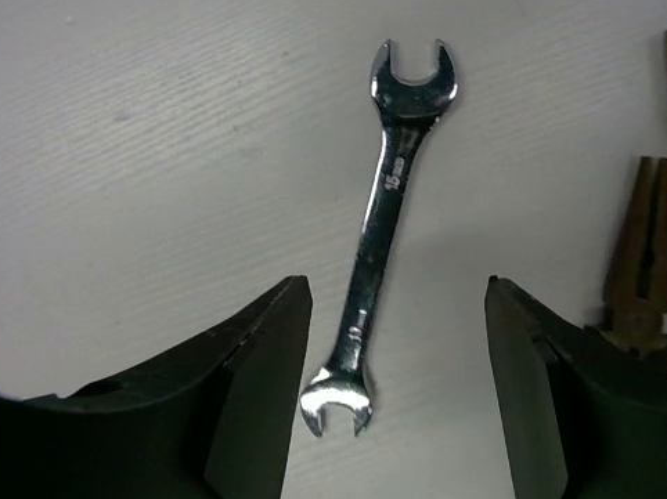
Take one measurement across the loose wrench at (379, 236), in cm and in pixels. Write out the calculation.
Actual size ≈ 12.6 cm
Edge pixels: (342, 405), (414, 82)
Size in pixels = √((414 − 342)² + (405 − 82)²) = 331 px
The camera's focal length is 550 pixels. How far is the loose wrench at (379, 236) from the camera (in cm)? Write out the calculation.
Depth = focal length × actual size ÷ size in pixels = 550 × 12.6 ÷ 331 = 20.9 cm
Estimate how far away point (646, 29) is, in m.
0.187
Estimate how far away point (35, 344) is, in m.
0.218
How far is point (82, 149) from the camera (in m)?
0.204
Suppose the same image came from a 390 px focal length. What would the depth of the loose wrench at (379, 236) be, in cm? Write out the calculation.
Depth = focal length × actual size ÷ size in pixels = 390 × 12.6 ÷ 331 = 14.8 cm
